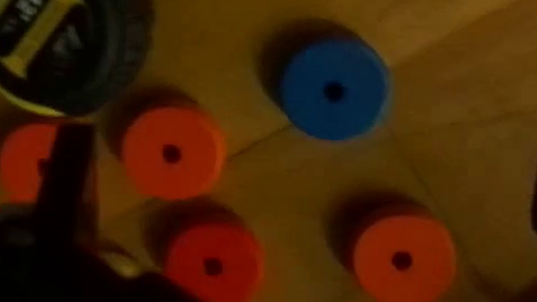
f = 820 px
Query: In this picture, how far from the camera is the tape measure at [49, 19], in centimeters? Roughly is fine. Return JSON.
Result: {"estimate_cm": 27}
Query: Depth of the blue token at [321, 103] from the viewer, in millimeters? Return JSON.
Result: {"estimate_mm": 289}
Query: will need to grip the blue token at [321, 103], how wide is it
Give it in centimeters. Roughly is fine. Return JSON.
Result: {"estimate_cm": 4}
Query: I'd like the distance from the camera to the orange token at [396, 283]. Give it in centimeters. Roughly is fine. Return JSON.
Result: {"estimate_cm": 30}
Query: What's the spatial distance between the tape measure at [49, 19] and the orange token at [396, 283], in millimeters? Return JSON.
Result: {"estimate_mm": 159}
